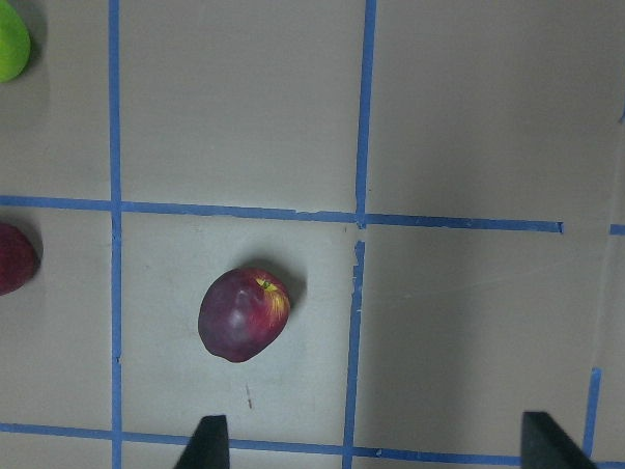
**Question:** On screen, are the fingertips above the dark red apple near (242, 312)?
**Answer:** No.

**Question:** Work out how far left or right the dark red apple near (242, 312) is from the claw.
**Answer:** 9 centimeters to the left, roughly.

